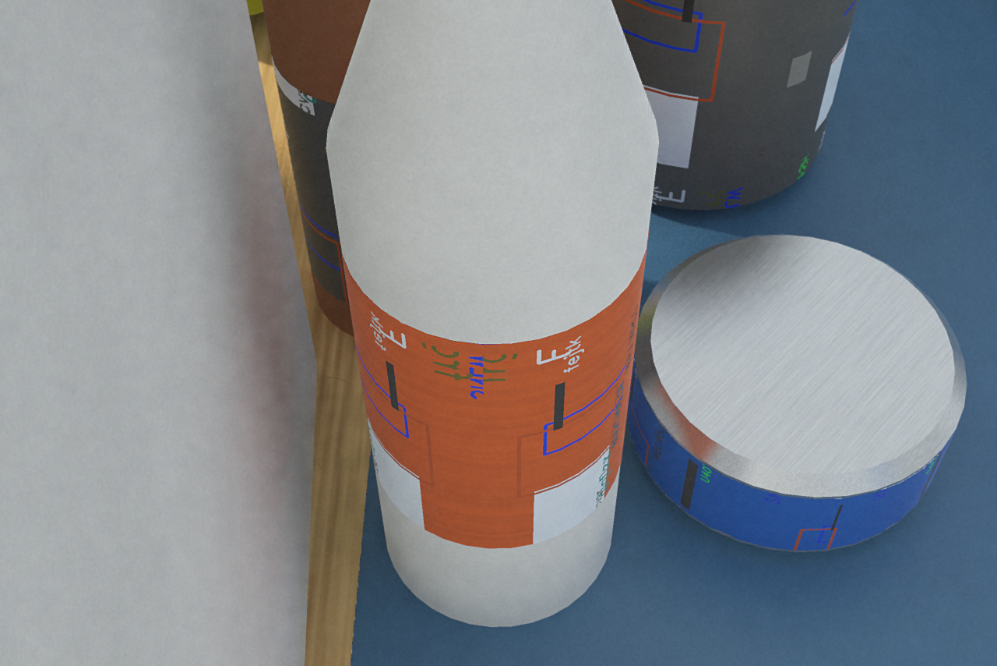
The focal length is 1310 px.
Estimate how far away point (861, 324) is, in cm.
34.0
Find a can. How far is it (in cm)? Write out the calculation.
Location: (793, 391)
Opposite edges: (778, 550), (816, 238)
Size in pixels = √((816 − 778)² + (550 − 238)²) = 314 px
Real size ≈ 8.6 cm
Distance = focal length × real size / size in pixels = 1310 × 8.6 / 314 = 35.9 cm
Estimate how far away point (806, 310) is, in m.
0.343
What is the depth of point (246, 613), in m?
0.243
